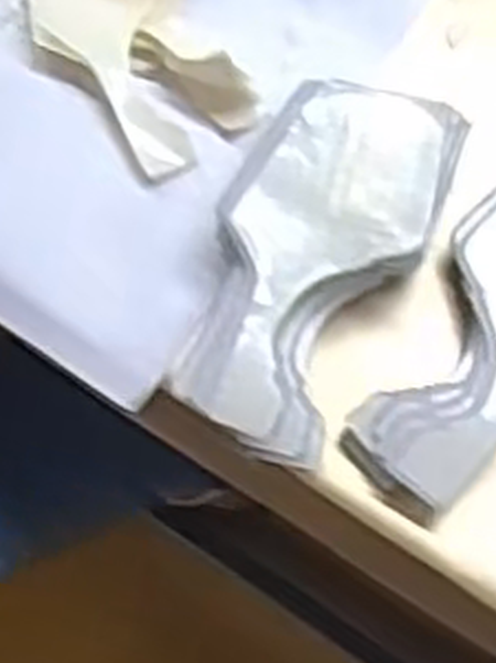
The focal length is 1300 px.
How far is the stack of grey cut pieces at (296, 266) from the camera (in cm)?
63.9
